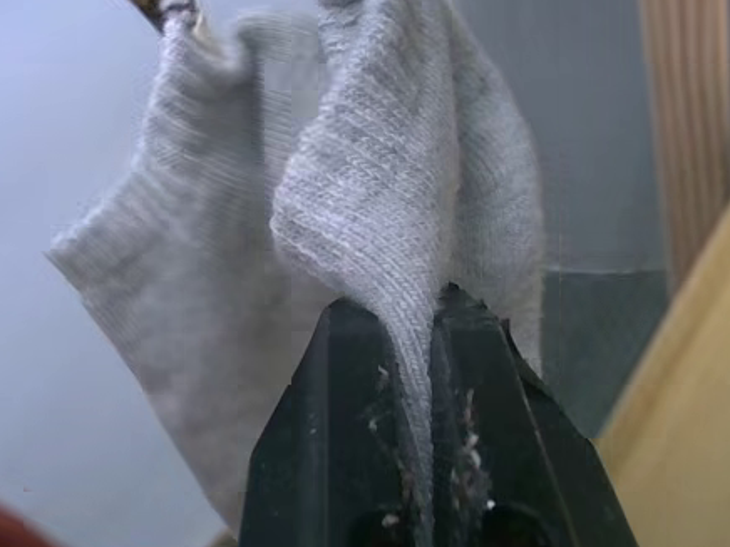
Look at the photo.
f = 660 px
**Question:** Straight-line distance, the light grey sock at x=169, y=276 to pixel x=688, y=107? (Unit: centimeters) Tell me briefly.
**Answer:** Pixel x=688, y=107 lies at a distance from the light grey sock at x=169, y=276 of about 38.9 cm.

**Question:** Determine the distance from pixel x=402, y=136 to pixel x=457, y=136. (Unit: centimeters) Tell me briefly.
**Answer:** distance from pixel x=402, y=136 to pixel x=457, y=136 is roughly 1.8 cm

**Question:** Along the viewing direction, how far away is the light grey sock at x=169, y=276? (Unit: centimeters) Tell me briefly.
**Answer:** The camera sees the light grey sock at x=169, y=276 at a depth of 10.7 cm.

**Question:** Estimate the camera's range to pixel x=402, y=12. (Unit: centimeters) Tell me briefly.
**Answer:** The range from the camera to pixel x=402, y=12 is 9.1 cm.

